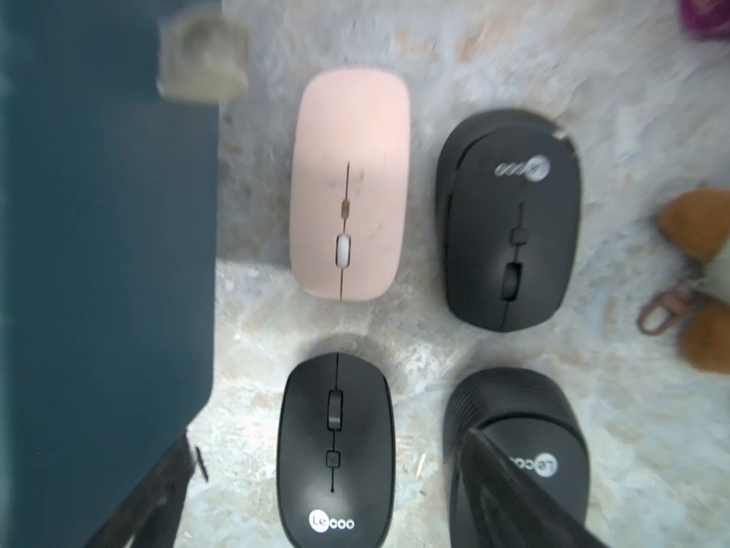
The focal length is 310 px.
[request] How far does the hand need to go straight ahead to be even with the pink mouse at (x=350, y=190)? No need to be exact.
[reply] 8 cm.
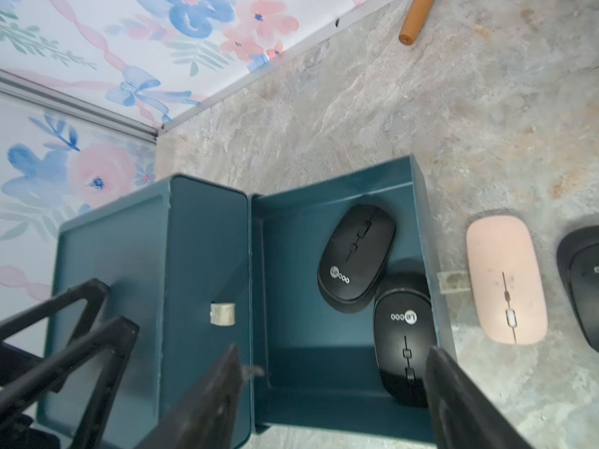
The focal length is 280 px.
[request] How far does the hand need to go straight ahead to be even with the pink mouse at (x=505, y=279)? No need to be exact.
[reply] 14 cm.
